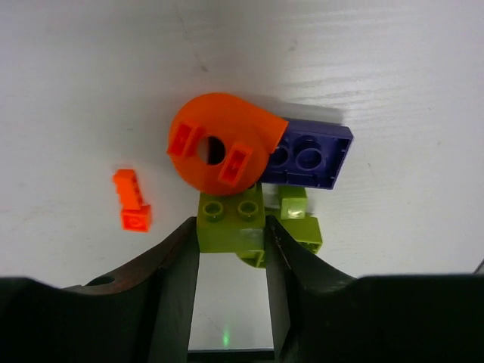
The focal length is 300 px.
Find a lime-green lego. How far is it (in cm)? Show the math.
Pixel: (231, 221)
Edges: (197, 220), (265, 216)
Apparent size = sqrt((265 - 197)**2 + (220 - 216)**2) = 68 px
Real size ~ 3.1 cm
Depth = focal length * real size / apparent size = 300 * 3.1 / 68 = 13.7 cm
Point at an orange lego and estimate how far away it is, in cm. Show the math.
Pixel: (249, 131)
Edges: (173, 120), (266, 167)
Apparent size = sqrt((266 - 173)**2 + (167 - 120)**2) = 104 px
Real size ~ 4.4 cm
Depth = focal length * real size / apparent size = 300 * 4.4 / 104 = 12.7 cm
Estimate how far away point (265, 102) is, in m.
0.133
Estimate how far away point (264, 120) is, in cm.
12.4
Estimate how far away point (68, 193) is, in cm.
17.3
